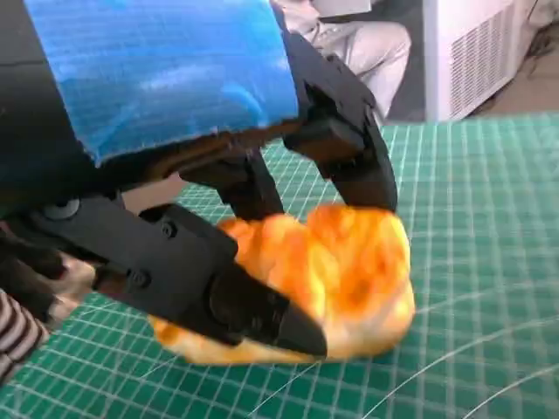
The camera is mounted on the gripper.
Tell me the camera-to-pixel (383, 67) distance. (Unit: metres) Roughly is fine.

Approximately 1.10m.

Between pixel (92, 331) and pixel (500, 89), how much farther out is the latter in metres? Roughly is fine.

Approximately 1.28m.

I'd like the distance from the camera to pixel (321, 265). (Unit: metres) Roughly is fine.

Approximately 0.13m.

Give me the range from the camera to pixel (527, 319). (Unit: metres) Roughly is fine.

Approximately 0.13m.

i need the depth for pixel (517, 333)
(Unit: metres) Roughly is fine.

Approximately 0.13m.

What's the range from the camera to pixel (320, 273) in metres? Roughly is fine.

Approximately 0.13m.

